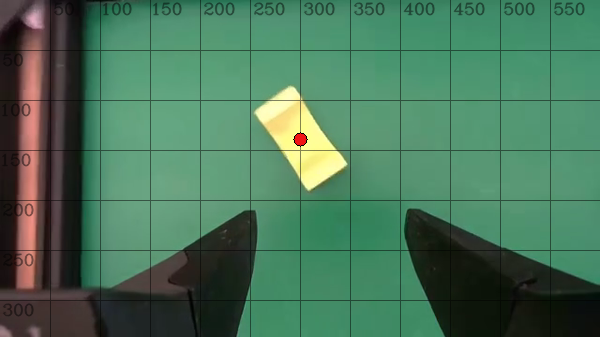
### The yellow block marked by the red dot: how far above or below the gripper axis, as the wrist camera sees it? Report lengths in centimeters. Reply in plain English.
Looks like 0.7 cm up.

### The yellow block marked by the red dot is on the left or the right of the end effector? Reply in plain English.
Left, judging by the image.

